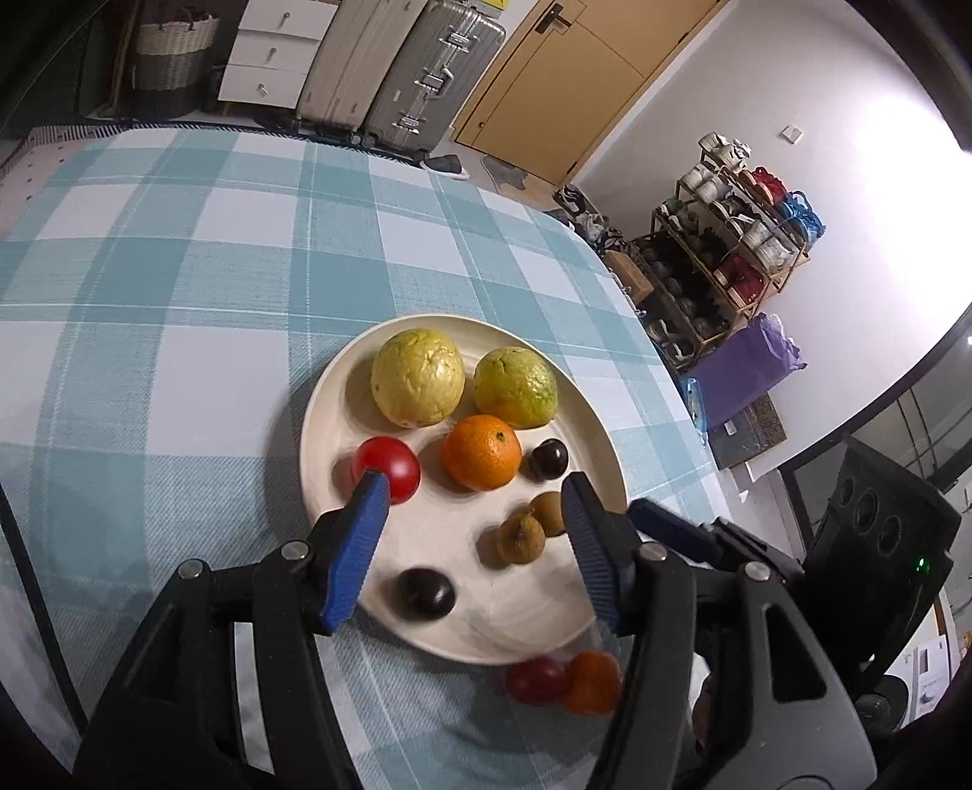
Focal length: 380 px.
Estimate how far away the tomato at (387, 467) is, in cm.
16.6
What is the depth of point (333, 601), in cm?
6.4
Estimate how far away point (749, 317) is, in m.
1.304
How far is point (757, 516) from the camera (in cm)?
142.6
